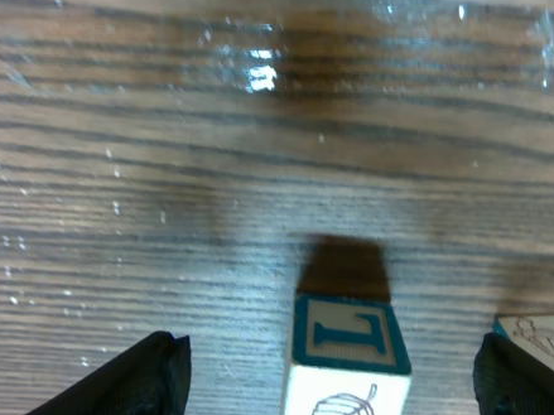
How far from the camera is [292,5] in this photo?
0.309 ft

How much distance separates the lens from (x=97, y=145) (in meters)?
0.111

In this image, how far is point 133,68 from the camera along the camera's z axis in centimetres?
10.3

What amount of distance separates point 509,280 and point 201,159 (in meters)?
0.095

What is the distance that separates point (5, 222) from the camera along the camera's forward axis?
0.402 feet

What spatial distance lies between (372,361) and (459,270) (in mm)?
40

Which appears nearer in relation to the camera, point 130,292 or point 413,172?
point 413,172

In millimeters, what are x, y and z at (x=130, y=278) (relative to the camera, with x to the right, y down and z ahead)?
(-43, 21, 126)

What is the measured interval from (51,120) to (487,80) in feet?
0.360

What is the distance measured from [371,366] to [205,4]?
0.308 feet

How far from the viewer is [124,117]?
108 mm

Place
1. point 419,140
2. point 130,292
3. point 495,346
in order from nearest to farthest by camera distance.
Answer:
1. point 495,346
2. point 419,140
3. point 130,292

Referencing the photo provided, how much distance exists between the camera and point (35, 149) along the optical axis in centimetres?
11.3

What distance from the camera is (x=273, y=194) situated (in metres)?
0.112

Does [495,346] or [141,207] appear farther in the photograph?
[141,207]

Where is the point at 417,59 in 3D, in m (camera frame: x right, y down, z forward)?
(0.034, -0.035, 0.095)

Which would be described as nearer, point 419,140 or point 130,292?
point 419,140

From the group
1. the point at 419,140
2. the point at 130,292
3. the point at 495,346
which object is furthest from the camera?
the point at 130,292

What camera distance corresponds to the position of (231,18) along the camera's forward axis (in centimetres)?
9.7

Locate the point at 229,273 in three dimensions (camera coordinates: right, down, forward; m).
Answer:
(-0.014, 0.019, 0.122)

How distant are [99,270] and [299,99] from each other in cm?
7.7

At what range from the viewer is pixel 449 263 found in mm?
115
